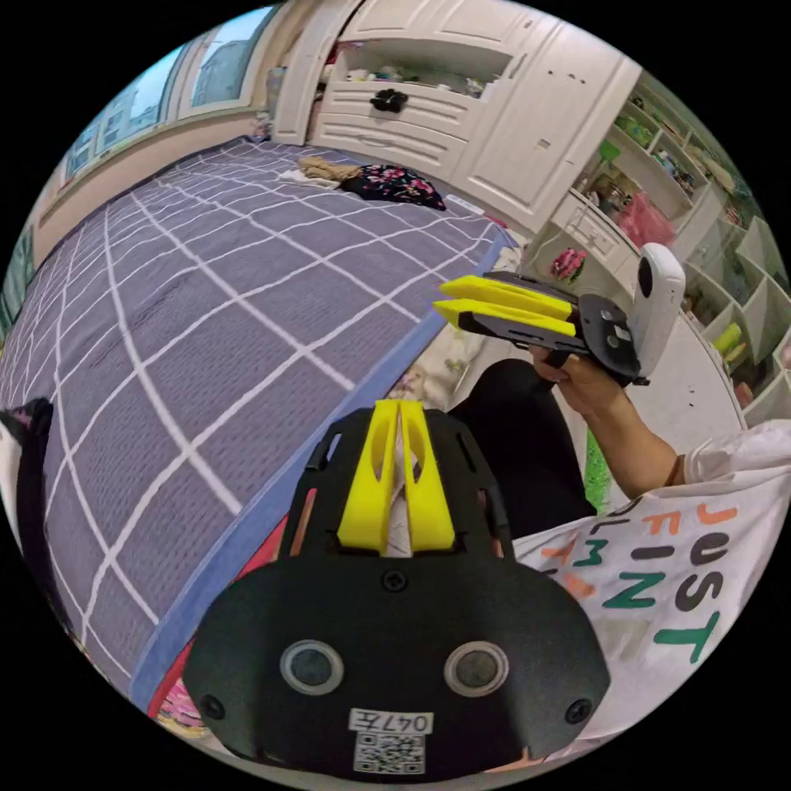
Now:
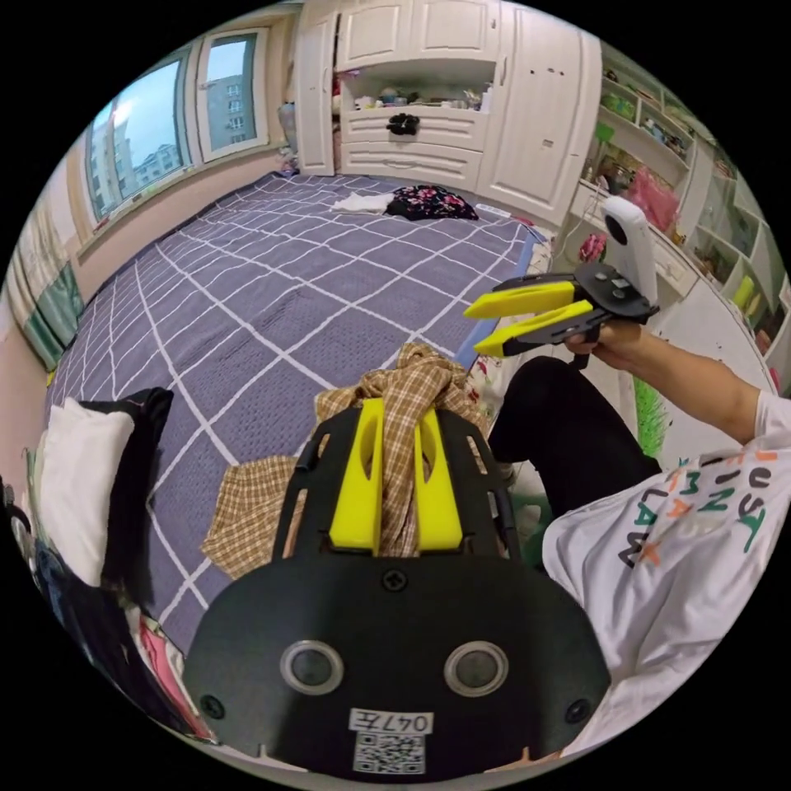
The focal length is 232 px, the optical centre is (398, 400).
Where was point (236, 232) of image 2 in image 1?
[174, 198]
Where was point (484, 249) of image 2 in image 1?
[441, 242]
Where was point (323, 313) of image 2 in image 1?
[199, 308]
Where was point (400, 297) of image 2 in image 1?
[306, 292]
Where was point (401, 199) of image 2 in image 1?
[361, 176]
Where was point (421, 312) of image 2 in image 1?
[325, 316]
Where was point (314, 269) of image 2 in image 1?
[219, 246]
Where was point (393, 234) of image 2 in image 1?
[335, 211]
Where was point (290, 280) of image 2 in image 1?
[188, 260]
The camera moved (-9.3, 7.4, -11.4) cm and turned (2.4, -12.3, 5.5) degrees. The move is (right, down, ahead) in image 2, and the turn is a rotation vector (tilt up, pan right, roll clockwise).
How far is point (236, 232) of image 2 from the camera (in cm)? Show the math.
Same point in image 1: (174, 198)
Lens distortion: too large to triangulate
Depth by eye ≈ 69.6 cm
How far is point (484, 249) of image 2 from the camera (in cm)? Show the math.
Same point in image 1: (441, 242)
Lens distortion: too large to triangulate
Depth by eye ≈ 65.6 cm
